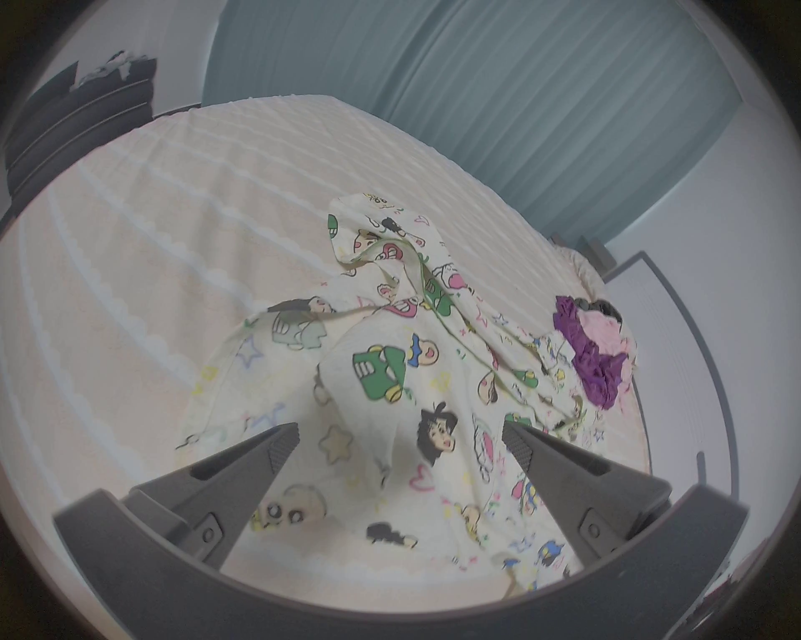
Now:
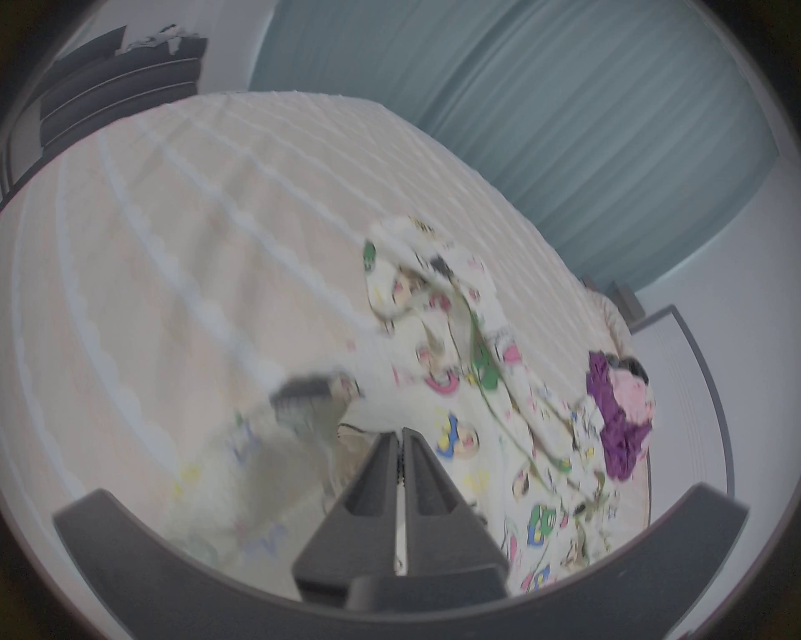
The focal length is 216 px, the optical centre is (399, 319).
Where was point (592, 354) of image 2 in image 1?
[559, 297]
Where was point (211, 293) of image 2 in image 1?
[216, 262]
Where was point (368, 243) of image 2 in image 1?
[331, 216]
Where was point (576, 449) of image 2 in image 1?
[546, 373]
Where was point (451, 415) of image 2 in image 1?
[412, 333]
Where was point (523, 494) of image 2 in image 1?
[492, 401]
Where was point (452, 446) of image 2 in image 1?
[415, 357]
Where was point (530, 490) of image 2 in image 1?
[499, 400]
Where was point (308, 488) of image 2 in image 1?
[300, 385]
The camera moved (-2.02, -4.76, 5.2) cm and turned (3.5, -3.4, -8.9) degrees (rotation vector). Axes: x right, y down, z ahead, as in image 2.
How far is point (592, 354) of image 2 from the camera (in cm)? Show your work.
Match in image 1: (559, 297)
Lens distortion: too large to triangulate
Depth ≈ 45.3 cm
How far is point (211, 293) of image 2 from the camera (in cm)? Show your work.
Match in image 1: (216, 262)
Lens distortion: too large to triangulate
Depth ≈ 11.6 cm
